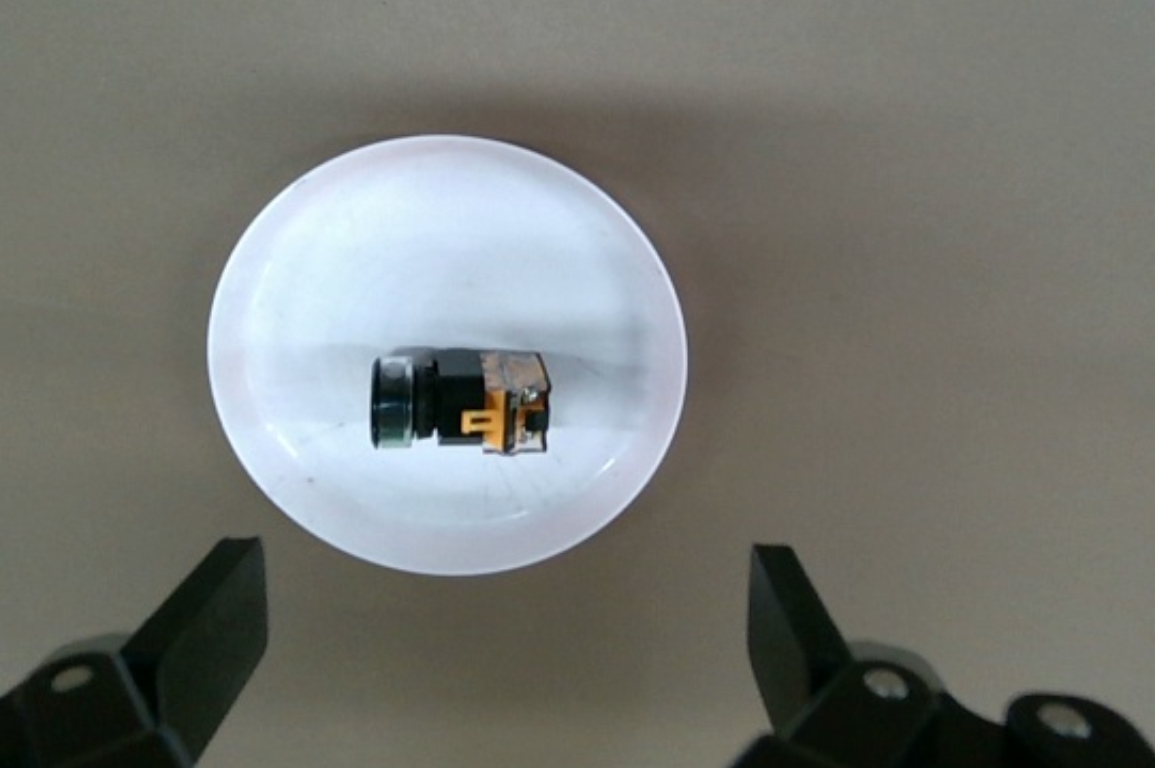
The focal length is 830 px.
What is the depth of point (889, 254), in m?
0.334
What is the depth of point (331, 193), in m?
0.314
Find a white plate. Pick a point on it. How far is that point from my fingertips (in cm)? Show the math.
Where the fingertips would meet: at (514, 564), depth ≈ 16.4 cm
White plate: at (423, 240), depth ≈ 32.5 cm
Forward = object depth - fingertip depth = 32.5 - 16.4 = 16.1 cm
Right of the fingertips ≈ -4.6 cm
Down from the fingertips ≈ -6.9 cm
Straight-line distance = sqrt(forward^2 + right^2 + down^2) = sqrt(16.1^2 + (-4.6)^2 + (-6.9)^2) = 18.1 cm
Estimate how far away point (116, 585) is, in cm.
36.9
